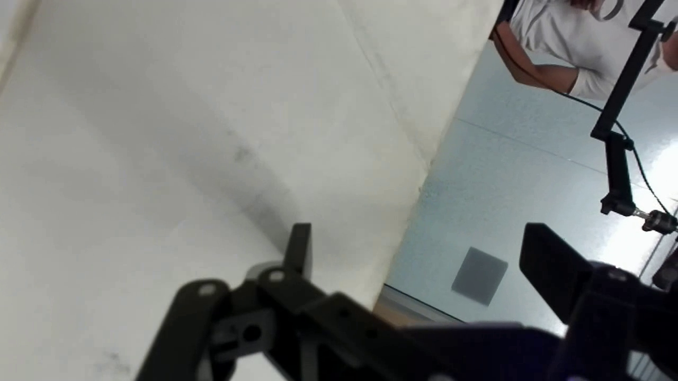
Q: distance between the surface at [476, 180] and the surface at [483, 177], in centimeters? About 3.3 centimeters
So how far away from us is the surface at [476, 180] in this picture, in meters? About 1.819 meters
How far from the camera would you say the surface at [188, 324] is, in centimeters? About 9.3 centimeters
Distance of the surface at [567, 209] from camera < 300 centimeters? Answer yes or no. Yes
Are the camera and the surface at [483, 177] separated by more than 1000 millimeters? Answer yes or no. Yes
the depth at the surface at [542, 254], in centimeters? About 14.5 centimeters
